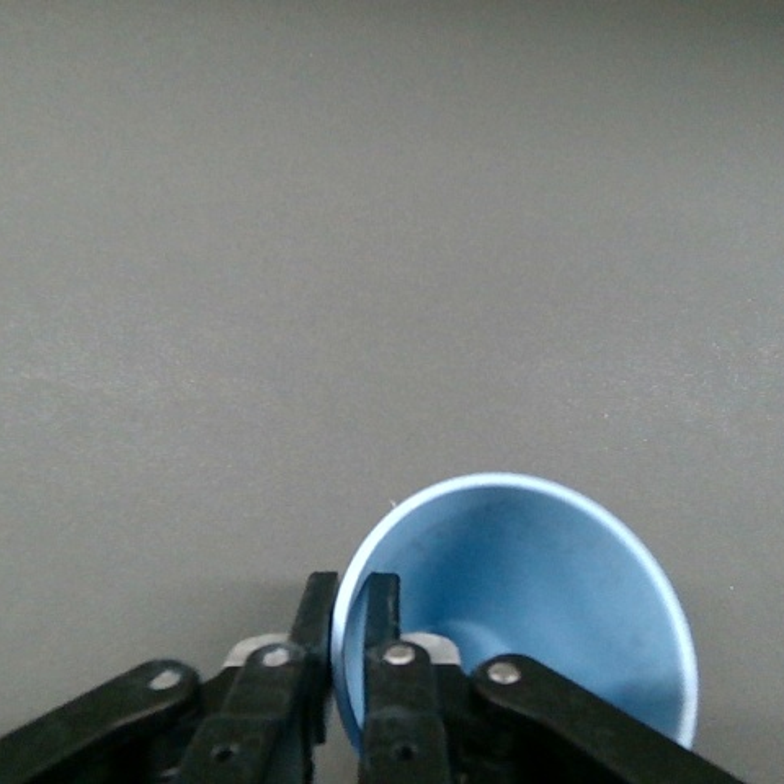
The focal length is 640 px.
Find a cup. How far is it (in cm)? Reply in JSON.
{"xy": [512, 564], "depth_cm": 18.8}
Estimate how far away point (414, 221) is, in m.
0.286
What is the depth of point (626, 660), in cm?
16.4
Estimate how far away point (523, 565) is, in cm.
18.6
